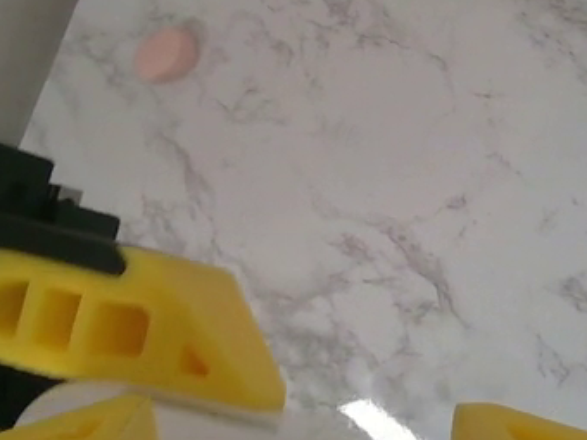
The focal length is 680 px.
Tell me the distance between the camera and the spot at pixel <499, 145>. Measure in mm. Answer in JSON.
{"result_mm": 422}
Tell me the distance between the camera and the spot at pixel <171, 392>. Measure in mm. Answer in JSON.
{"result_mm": 120}
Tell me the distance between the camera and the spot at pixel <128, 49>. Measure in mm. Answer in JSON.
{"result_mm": 631}
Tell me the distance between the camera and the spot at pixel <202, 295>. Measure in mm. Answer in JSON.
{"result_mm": 125}
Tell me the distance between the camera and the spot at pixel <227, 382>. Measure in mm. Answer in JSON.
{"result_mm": 120}
